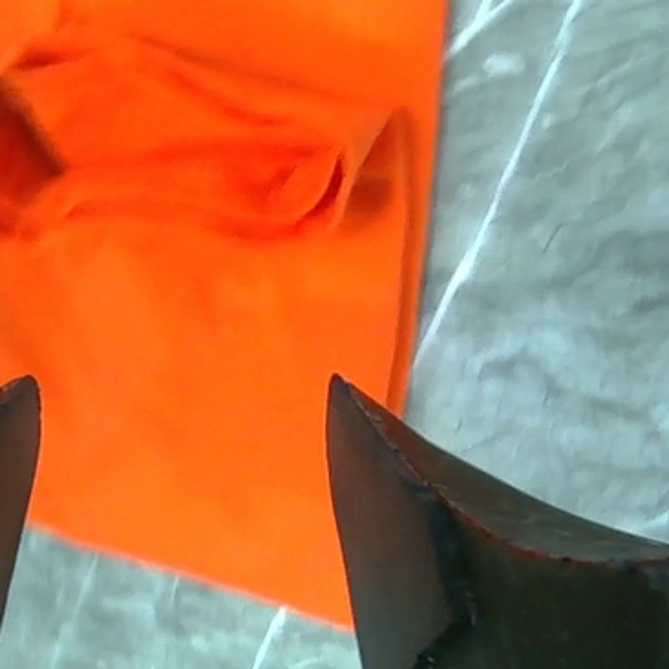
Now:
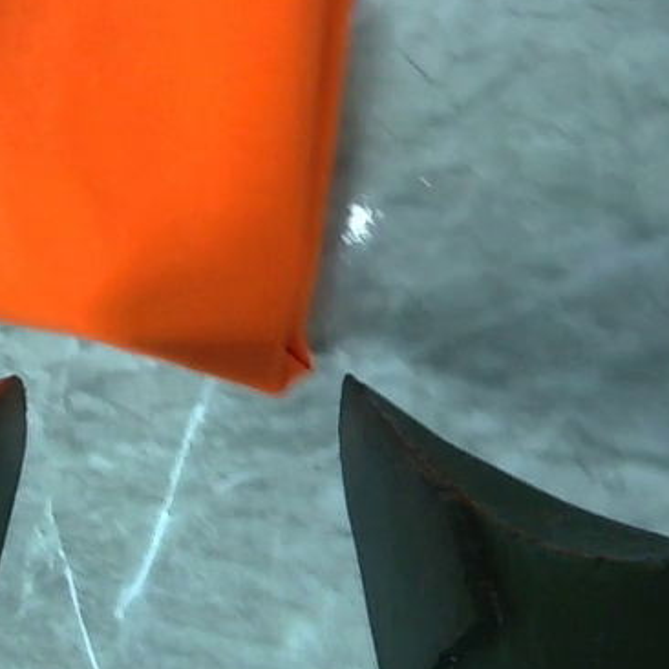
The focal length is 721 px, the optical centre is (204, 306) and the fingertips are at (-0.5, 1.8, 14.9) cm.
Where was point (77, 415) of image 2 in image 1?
[184, 608]
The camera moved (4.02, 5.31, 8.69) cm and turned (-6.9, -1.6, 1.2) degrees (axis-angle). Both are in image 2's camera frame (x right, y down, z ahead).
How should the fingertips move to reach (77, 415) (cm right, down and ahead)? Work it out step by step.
Same point in image 1: (184, 608)
Lens distortion: small
With the camera's turn undone = (184, 608) rotated by (6.9, 1.6, -1.2) degrees = (210, 510)
Shift in x = 210 - 77 = 133 px
Pixels from centre = 210 - 204 = 6 px
Depth = (focal length * move right - pixels from centre * move ahead) / shift = (721 * 4.02 - 6 * 8.69) / 133 = (2898.42 - 52.14) / 133 = 2846.28 / 133 = 21.4 cm
Right of the camera = (x - centre x) * depth / focal length = (77 - 204) * 21.4 / 721 = -3.8 cm
Down from the camera = (y - centre y) * depth / focal length = (415 - 306) * 21.4 / 721 = 3.2 cm
From the fingertips = (right, down, depth) - fingertips = (-3.8, 3.2, 21.4) - (-0.5, 1.8, 14.9) = (-3.3, 1.4, 6.5) cm
Would closing now pinch that exact spot? no
